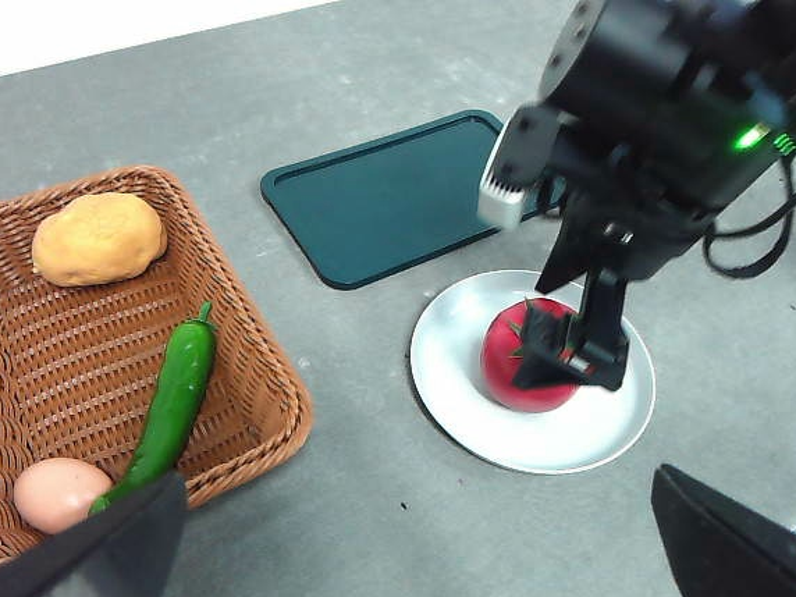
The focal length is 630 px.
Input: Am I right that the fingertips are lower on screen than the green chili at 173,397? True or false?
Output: true
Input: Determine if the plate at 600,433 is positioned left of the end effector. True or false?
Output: false
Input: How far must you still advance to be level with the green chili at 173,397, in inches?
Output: 10.5in
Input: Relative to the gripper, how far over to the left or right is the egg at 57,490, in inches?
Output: 8.2in to the left
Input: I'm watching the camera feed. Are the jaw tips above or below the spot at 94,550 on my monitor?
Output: above
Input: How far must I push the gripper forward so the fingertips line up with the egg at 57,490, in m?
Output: 0.202m
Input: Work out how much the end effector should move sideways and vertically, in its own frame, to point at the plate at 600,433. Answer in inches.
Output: 5.1in to the right / 6.2in down
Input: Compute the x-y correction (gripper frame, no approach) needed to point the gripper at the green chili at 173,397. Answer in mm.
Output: 163mm to the left / 112mm down
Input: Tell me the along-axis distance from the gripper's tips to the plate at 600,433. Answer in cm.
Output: 30.1cm
